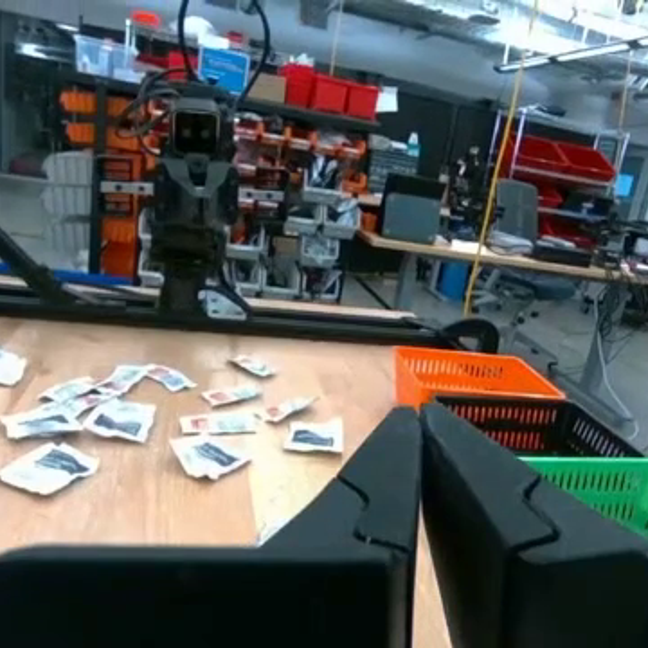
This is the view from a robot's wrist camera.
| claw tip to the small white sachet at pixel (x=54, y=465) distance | 38.3 cm |
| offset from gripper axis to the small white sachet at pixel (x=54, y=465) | 22.5 cm left; 17.8 cm down |
